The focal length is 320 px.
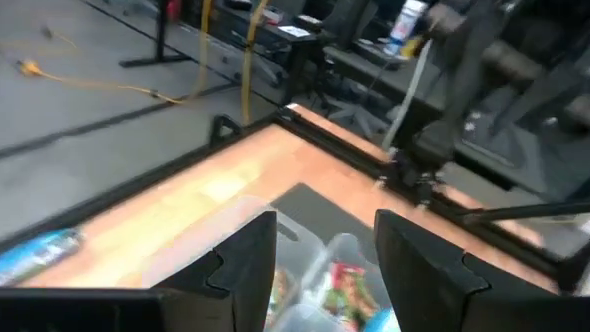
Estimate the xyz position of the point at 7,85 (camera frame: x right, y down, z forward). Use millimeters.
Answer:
(-1764, -494, 1933)

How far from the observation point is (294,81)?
7.981 feet

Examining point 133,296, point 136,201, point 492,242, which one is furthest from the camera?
point 492,242

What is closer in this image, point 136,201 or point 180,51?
point 136,201

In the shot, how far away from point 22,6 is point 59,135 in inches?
81.15

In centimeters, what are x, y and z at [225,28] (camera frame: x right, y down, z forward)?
(-79.0, -156.0, 365.1)

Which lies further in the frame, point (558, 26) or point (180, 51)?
point (180, 51)

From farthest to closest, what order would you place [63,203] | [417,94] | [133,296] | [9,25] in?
[9,25] → [63,203] → [417,94] → [133,296]

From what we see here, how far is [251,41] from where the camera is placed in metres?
2.037

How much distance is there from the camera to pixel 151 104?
229.0cm

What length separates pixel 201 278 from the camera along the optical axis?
0.061 metres

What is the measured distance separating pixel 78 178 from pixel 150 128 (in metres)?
0.606

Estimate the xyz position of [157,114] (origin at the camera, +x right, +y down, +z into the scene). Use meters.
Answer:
(-0.949, -0.355, 2.210)

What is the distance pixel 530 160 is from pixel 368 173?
614 millimetres

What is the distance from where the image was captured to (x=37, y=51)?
234.8cm

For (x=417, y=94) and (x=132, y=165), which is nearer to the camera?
(x=417, y=94)

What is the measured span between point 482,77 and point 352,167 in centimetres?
48.9

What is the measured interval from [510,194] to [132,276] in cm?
99.8

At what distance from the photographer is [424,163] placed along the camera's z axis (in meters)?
0.733

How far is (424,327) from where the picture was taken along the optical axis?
0.073 metres

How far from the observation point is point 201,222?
1.658 feet

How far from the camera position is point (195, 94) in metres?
2.617

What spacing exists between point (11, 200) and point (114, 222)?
51.20 inches
